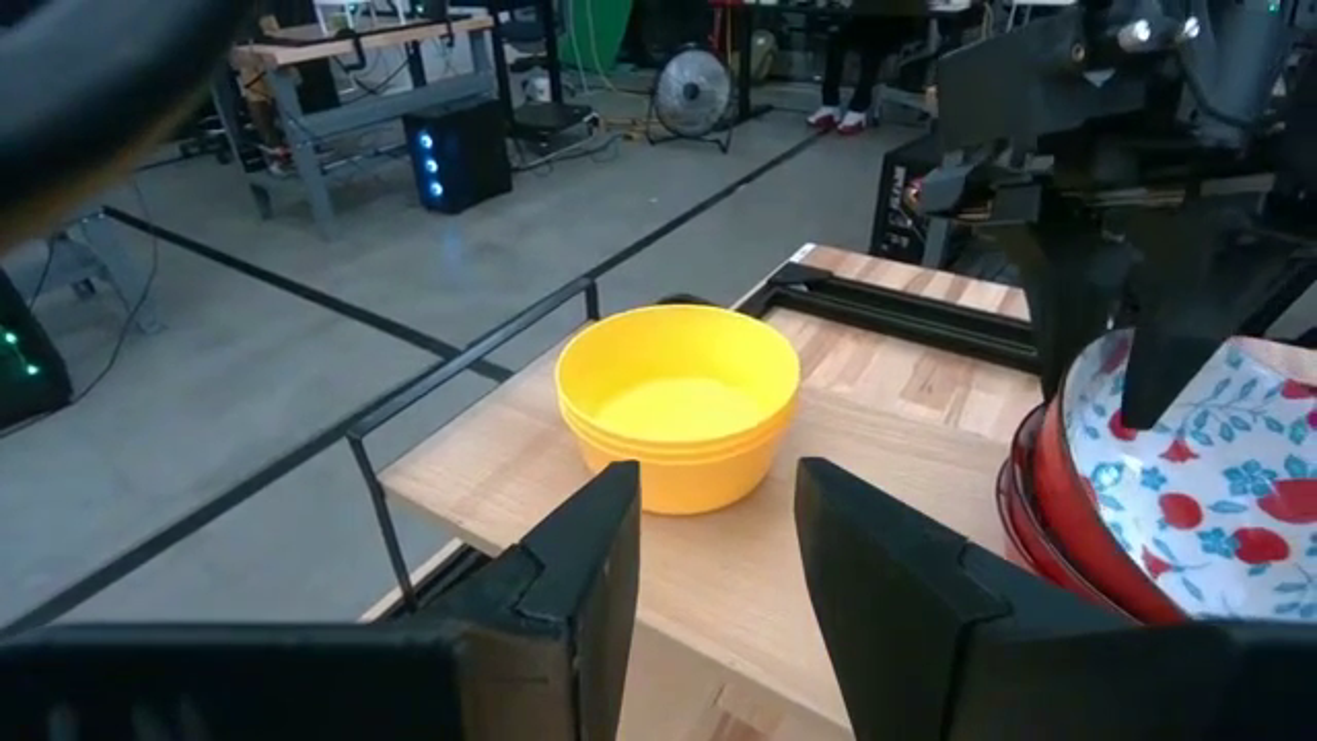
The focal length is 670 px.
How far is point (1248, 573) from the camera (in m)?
0.237
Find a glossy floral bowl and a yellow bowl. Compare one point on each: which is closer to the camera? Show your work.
Glossy floral bowl: pixel (1200, 482), depth: about 26.0 cm
Yellow bowl: pixel (680, 373), depth: about 38.2 cm
Compare the depths: 26.0 < 38.2
Answer: glossy floral bowl
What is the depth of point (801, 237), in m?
3.021
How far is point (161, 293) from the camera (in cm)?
278.1
